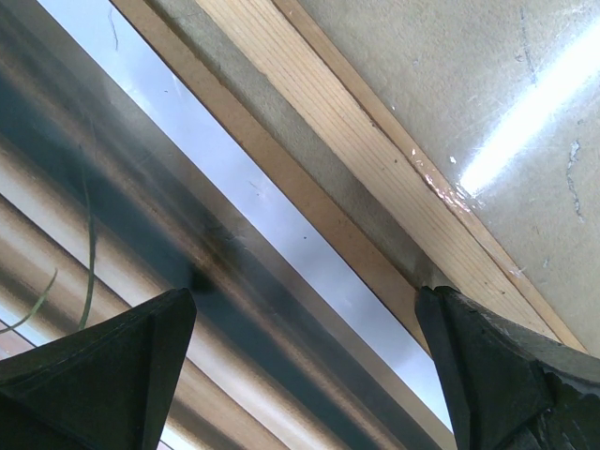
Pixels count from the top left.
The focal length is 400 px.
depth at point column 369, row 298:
152 mm
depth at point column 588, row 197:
131 mm
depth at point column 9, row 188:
151 mm
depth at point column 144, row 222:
150 mm
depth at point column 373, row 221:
142 mm
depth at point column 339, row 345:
163 mm
